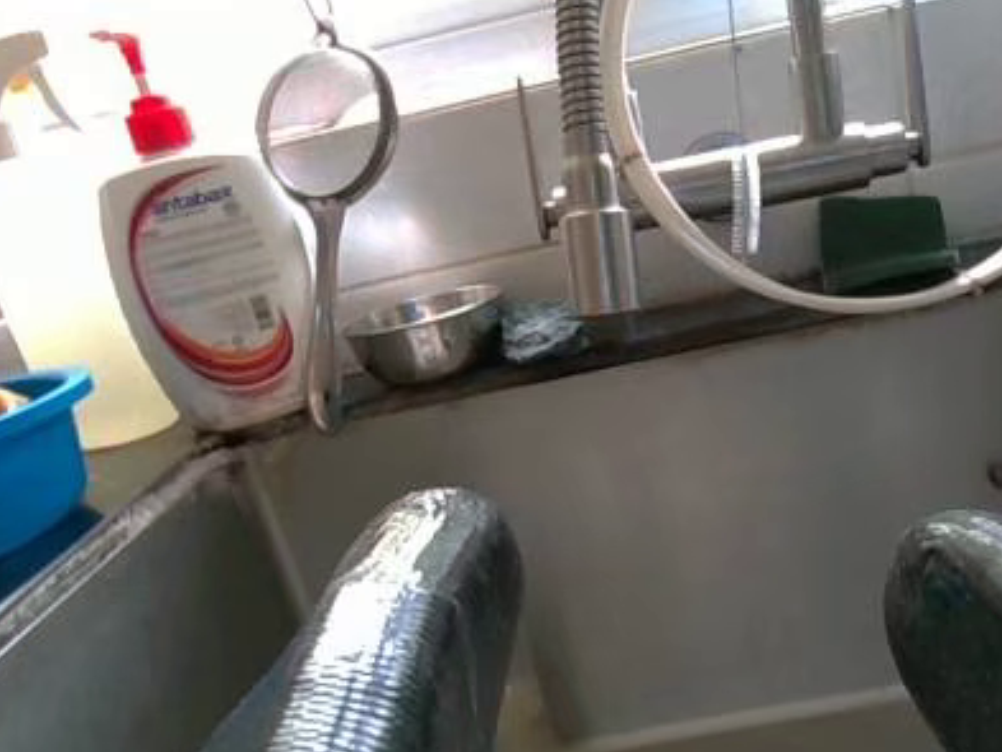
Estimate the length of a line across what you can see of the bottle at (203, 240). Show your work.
Physical size: about 16.0 cm
Edges: (167, 97), (249, 424)
Size in pixels = sqrt((249 - 167)^2 + (424 - 97)^2) = 337 px
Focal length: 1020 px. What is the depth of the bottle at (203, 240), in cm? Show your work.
Depth = focal length * physical size / size in pixels = 1020 * 16.0 / 337 = 48.4 cm
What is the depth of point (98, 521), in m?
0.428
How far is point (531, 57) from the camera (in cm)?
57.4
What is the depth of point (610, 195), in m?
0.315
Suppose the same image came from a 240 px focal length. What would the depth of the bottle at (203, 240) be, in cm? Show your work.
Depth = focal length * physical size / size in pixels = 240 * 16.0 / 337 = 11.4 cm
